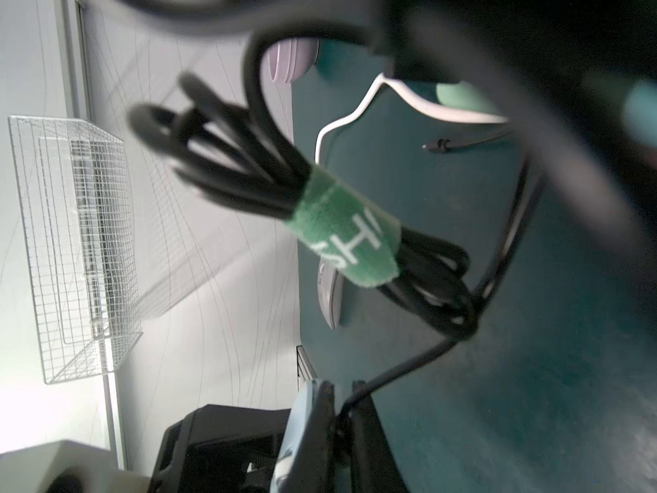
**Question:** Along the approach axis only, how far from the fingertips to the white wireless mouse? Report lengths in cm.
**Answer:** 24.2

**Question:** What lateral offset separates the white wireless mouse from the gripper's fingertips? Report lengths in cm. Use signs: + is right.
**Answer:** -1.5

